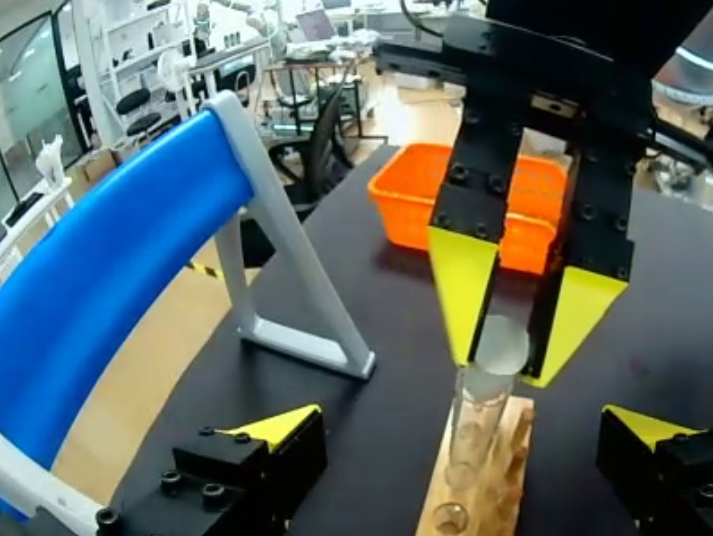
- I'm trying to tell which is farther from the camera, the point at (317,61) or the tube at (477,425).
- The point at (317,61).
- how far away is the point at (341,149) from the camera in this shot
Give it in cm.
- 131.5 cm.
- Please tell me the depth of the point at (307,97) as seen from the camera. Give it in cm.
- 249.7 cm.
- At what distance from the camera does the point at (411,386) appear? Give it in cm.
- 35.3 cm.
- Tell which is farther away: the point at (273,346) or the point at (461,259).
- The point at (273,346).
